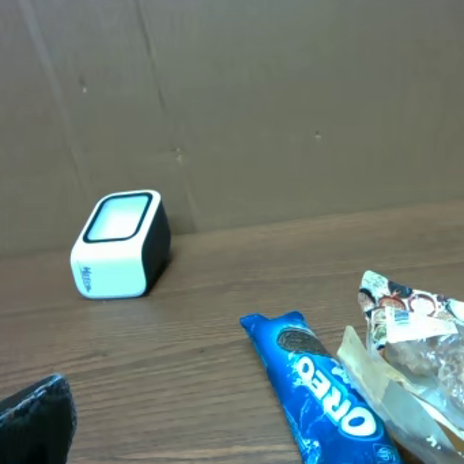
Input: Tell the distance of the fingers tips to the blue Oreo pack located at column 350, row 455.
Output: 7.2 in, roughly.
